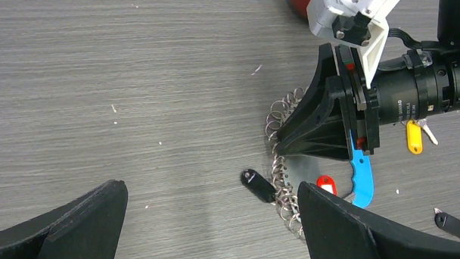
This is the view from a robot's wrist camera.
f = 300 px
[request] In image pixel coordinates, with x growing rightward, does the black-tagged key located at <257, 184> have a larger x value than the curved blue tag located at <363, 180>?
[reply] no
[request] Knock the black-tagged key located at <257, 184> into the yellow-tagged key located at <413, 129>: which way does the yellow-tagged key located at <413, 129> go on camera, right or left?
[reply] right
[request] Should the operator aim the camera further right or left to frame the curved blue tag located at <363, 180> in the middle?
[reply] right
